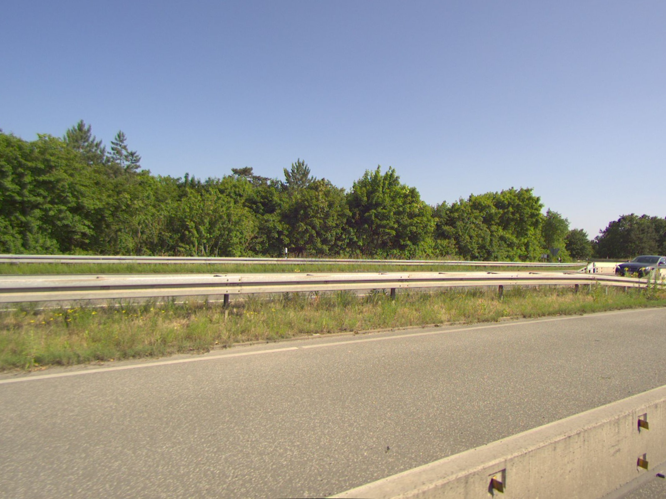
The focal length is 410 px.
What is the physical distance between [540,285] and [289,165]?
4000cm

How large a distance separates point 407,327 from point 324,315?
1.55 metres

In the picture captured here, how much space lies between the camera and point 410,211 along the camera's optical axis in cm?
3574

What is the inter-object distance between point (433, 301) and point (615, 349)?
3.77 metres

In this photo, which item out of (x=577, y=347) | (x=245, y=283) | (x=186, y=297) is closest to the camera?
(x=577, y=347)

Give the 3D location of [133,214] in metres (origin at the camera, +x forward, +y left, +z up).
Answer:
(26.31, 12.92, 2.16)

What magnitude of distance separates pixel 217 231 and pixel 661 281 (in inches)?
908

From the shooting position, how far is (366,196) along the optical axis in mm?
34632

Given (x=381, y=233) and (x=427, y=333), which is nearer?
(x=427, y=333)

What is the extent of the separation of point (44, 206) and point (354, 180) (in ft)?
83.0

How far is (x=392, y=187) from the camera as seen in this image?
3511cm

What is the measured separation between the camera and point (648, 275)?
1593cm

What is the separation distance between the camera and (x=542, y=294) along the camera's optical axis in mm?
11468

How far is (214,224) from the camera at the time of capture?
2648 centimetres

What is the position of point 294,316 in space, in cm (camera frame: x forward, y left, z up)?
(732, 70, -115)

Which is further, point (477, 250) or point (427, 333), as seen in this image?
point (477, 250)

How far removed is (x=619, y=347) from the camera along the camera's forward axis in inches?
259

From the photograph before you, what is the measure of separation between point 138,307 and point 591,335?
798cm

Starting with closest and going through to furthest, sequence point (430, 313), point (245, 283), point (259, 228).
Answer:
point (245, 283)
point (430, 313)
point (259, 228)

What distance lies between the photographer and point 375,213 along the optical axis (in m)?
33.9

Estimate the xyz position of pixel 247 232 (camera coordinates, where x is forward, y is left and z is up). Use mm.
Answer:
(28345, 5925, 1163)

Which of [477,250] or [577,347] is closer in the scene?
[577,347]

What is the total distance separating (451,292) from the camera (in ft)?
36.4
